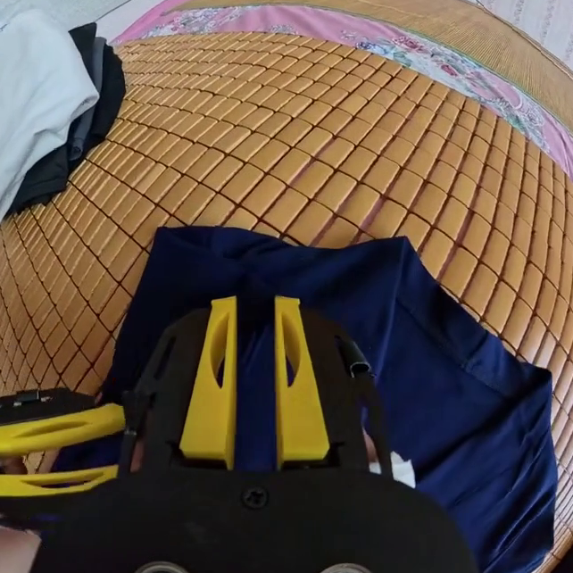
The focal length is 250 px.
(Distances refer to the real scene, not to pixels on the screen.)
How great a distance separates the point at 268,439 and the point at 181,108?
355 millimetres

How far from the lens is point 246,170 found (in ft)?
0.671

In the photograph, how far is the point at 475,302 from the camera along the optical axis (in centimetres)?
16.1

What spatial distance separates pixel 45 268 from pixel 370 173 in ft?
1.186

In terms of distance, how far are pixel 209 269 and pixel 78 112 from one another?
0.283 meters

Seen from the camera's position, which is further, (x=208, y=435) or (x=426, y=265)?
(x=426, y=265)

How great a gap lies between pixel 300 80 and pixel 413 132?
14.3 centimetres

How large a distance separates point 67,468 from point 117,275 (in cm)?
20.5

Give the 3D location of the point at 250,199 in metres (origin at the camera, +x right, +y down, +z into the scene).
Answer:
(-0.029, -0.071, 0.196)

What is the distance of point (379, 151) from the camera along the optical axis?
20.2cm

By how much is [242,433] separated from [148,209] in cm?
20.6

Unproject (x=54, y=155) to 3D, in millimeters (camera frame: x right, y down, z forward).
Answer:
(-289, -176, 206)

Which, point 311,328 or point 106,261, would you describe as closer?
point 311,328

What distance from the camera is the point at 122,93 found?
27.0cm

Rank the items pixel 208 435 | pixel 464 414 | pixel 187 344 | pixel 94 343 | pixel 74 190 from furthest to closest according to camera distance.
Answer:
pixel 74 190
pixel 94 343
pixel 464 414
pixel 187 344
pixel 208 435

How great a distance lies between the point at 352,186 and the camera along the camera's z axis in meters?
0.193

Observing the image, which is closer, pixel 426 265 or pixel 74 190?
pixel 426 265

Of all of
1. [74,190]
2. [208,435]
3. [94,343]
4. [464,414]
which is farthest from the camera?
[74,190]

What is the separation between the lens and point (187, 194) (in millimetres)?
204

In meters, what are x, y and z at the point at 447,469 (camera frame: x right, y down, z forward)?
(0.120, 0.126, 0.128)

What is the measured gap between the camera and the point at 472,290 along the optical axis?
0.163 metres

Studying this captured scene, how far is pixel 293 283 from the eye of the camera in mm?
171

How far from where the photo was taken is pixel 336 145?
206 mm
